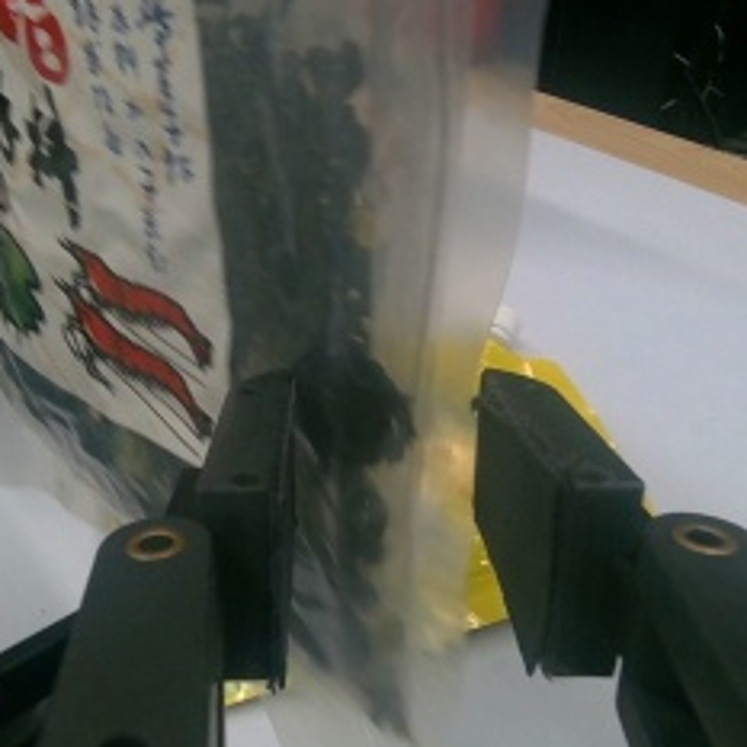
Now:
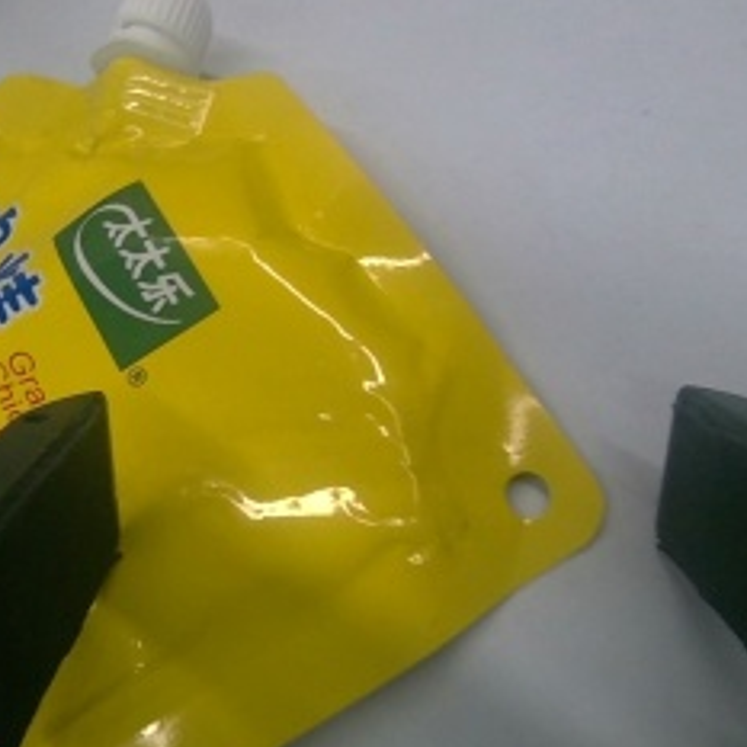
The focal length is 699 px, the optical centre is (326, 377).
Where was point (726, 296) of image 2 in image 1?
[739, 500]
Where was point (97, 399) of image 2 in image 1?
on the gripper
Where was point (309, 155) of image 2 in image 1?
[570, 400]
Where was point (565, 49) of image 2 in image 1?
[679, 383]
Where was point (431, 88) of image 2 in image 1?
[615, 384]
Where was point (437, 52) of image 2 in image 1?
[619, 369]
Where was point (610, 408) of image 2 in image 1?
hidden
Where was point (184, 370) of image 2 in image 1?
hidden
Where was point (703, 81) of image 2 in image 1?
[740, 413]
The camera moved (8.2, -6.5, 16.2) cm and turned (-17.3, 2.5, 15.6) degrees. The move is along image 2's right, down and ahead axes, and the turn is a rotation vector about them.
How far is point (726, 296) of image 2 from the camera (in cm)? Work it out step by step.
In image 1: (739, 500)
Lens distortion: small
With the camera's turn undone = (739, 500) rotated by (17.3, -2.5, -15.6) degrees = (694, 178)
Disparity in y = 178 − 296 = -118 px
Pixels from centre = 178 − 377 = -199 px
Depth = (focal length × move down − pixels from centre × move ahead) / disparity = (699 × (-6.5) − (-199) × 16.2) / (-118) = (-4543.5 − (-3223.8)) / (-118) = -1319.7 / (-118) = 11.2 cm
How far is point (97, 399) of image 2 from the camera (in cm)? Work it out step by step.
In image 1: it moves with the camera, so can't triangulate
Depth ≈ 8.7 cm
